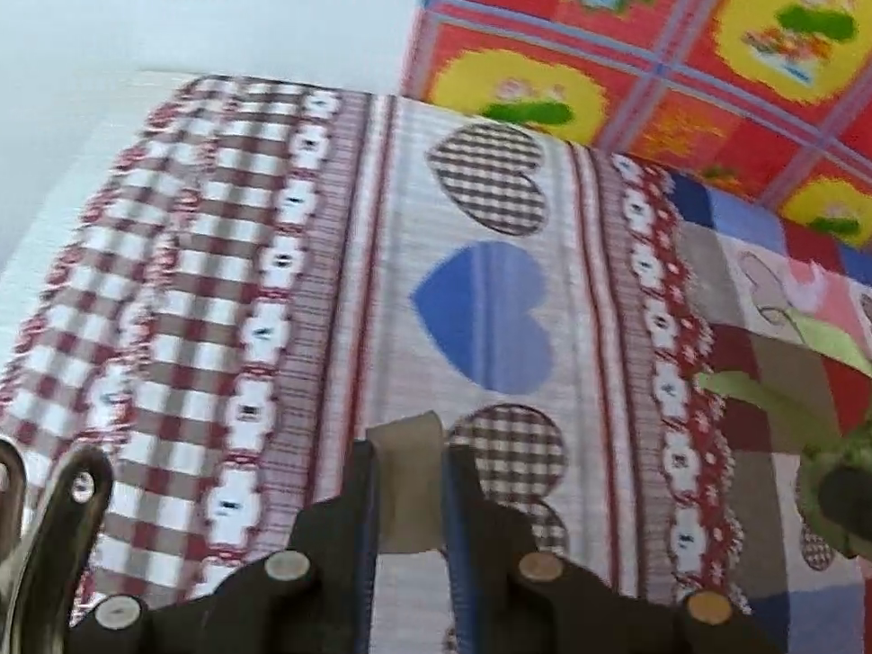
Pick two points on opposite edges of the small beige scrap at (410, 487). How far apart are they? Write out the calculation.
True span ≈ 3.3 cm
Edges: (403, 418), (418, 553)
Span in pixels = √((418 − 403)² + (553 − 418)²) = 136 px
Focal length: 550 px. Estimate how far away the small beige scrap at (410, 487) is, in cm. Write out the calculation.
Depth = focal length × true span ÷ span in pixels = 550 × 3.3 ÷ 136 = 13.3 cm
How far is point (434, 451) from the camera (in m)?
0.127
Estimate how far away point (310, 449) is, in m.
0.215
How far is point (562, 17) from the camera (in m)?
0.269
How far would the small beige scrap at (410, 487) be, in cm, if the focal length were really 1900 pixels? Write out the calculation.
Depth = focal length × true span ÷ span in pixels = 1900 × 3.3 ÷ 136 = 46.1 cm
